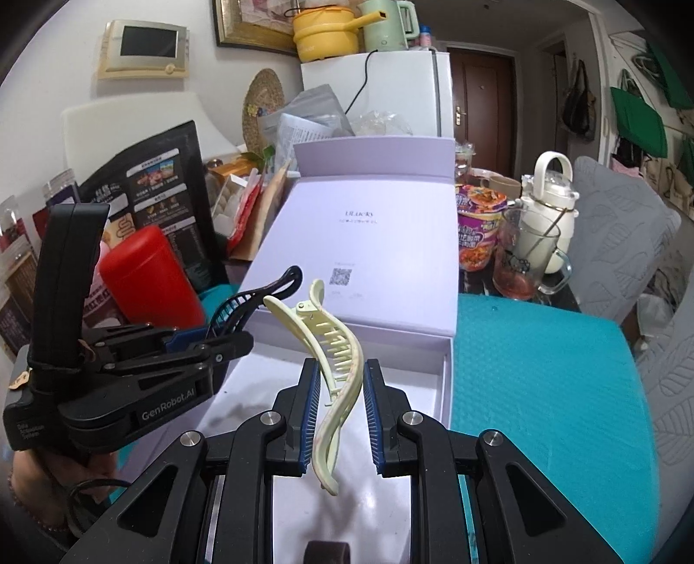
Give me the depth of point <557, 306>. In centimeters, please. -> approximately 28.4 centimeters
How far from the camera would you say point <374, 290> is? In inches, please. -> approximately 9.5 inches
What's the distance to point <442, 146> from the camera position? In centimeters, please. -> approximately 28.1 centimeters
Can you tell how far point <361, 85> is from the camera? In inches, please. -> approximately 26.1 inches
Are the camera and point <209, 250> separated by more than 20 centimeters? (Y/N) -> Y
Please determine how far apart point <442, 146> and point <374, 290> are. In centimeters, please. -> approximately 21.0 centimeters
